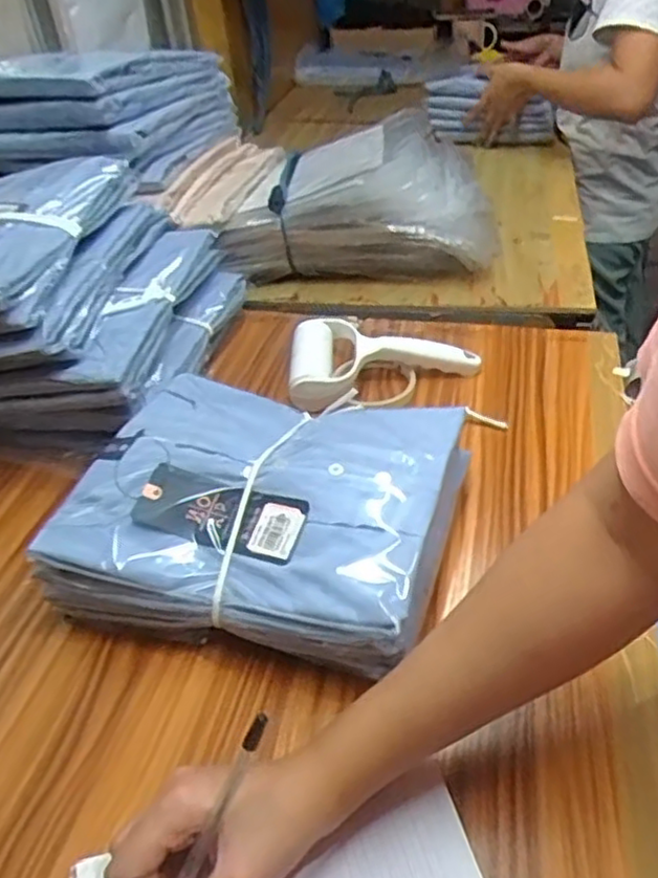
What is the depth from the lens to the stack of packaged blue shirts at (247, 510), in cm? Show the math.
Edge pixels: (31, 539), (425, 617)
True size parallel to the image plane ≈ 29.8 cm
Apparent size = √((425 − 31)² + (617 − 539)²) = 402 px
Focal length ≈ 720 px
Distance = focal length × true size / apparent size = 720 × 29.8 / 402 = 53.4 cm
